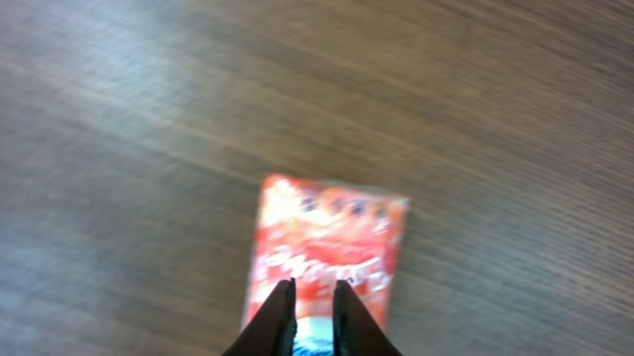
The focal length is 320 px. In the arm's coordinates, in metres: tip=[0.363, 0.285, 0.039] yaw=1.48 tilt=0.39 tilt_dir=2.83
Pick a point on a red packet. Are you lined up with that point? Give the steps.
Red packet: at (329, 222)
Spot straight below the gripper: (307, 267)
Error right in the image ≈ 0.009 m
Error up in the image ≈ 0.017 m
Image right, in the arm's axes = (cos(yaw), sin(yaw)) = (cos(1.48), sin(1.48)) = (0.091, 0.996)
Image up, in the arm's axes = (-sin(yaw), cos(yaw)) = (-0.996, 0.091)
Move = error right × image right + error up × image up = 0.009 × (0.091, 0.996) + 0.017 × (-0.996, 0.091) = (-0.016, 0.011) m
New position = tip + move = (0.363, 0.285) + (-0.016, 0.011) = (0.347, 0.296) m
Distance to move = √((-0.016)² + 0.011²) = 0.019 m
Lined up (within 0.02 m)? 0.019 < 0.02, so yes
